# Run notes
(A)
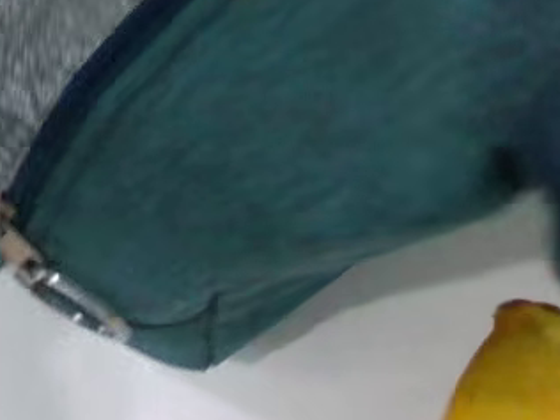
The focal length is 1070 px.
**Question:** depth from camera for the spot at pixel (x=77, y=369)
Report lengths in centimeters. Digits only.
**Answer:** 33.7

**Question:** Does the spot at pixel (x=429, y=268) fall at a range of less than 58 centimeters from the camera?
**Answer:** Yes.

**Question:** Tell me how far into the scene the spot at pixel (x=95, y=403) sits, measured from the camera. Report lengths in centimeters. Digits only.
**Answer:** 33.4

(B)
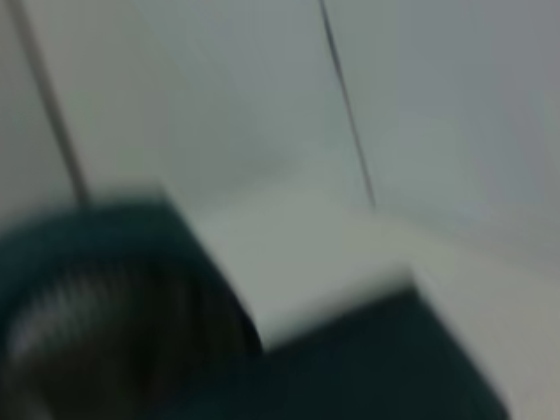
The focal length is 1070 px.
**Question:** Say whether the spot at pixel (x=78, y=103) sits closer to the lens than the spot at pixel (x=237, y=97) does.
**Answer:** No.

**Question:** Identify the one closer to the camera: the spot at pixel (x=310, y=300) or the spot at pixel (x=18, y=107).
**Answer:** spot at pixel (x=310, y=300)

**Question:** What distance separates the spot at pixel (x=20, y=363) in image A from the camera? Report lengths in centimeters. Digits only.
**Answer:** 34.6

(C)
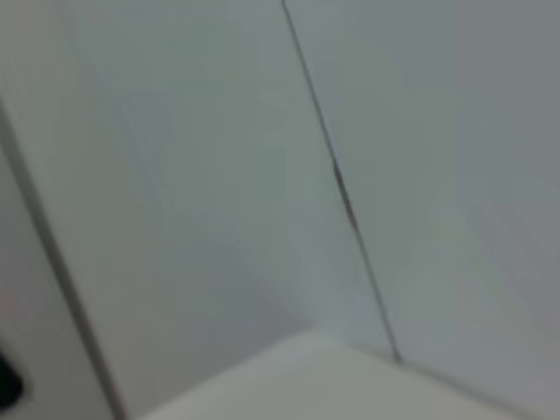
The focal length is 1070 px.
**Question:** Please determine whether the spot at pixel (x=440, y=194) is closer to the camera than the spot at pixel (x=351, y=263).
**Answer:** Yes.

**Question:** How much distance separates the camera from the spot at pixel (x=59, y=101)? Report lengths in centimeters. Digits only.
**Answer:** 102.6

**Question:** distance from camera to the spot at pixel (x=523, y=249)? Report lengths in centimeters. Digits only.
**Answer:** 53.6

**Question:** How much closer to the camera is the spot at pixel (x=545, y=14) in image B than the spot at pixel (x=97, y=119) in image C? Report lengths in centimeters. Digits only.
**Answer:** 42.1

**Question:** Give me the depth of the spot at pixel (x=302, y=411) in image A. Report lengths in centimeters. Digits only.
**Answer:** 30.3

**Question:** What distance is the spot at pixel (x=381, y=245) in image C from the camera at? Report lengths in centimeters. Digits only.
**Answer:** 64.2

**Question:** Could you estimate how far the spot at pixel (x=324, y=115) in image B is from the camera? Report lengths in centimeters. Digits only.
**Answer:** 74.2

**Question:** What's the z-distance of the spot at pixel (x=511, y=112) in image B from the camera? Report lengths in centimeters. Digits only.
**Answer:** 57.7

